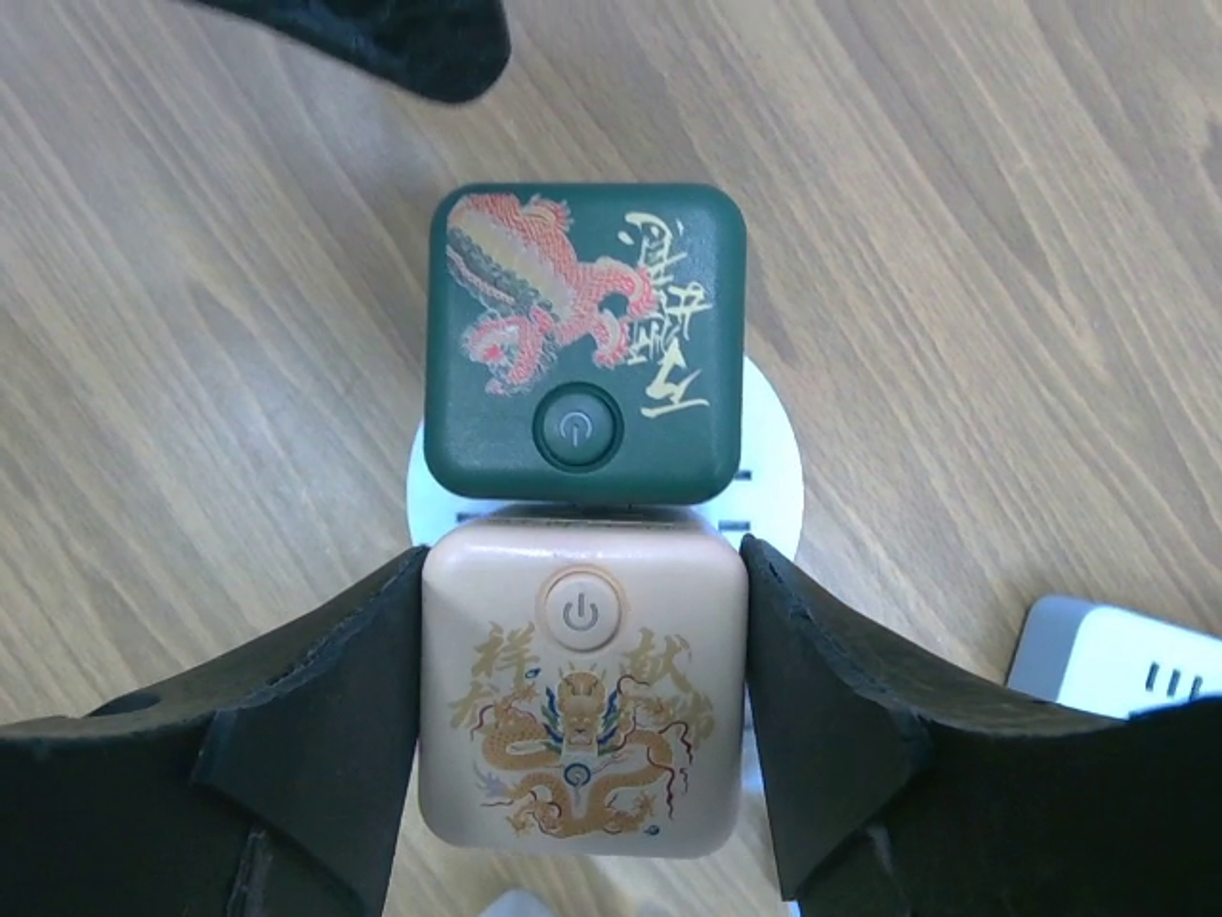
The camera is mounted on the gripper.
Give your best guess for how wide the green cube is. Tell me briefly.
Close to 5.5 centimetres.
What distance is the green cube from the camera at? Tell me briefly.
About 12.9 centimetres from the camera.
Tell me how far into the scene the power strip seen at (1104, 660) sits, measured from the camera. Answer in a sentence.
I'd say 20.4 centimetres.
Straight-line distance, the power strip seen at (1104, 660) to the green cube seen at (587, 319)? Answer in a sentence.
My estimate is 17.6 centimetres.
